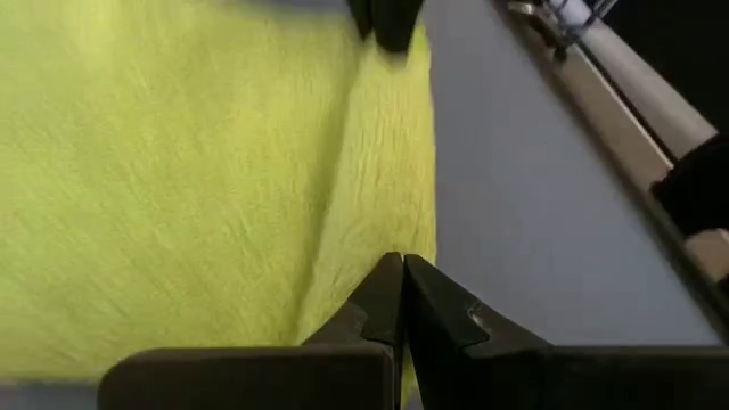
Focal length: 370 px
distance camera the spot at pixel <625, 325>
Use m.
The camera is 0.148 m from the spot at pixel <625, 325>.
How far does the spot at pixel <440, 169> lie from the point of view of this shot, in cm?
I'd estimate 16.8 cm.
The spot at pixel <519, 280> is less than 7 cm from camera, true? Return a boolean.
False
